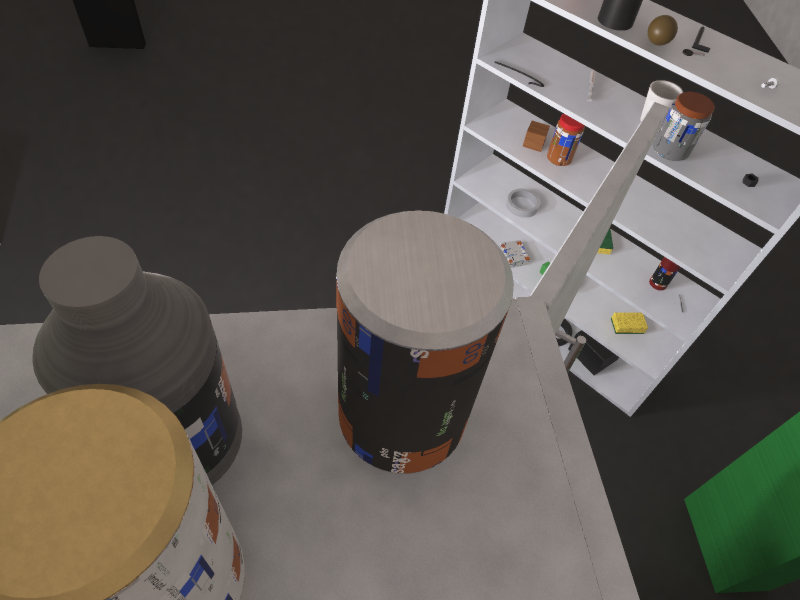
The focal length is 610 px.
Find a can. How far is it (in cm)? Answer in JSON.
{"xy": [415, 334], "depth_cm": 20.6}
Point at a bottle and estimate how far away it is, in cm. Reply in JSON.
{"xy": [136, 342], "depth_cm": 20.9}
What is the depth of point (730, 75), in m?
1.158
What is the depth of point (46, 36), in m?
2.808
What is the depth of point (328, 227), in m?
2.221
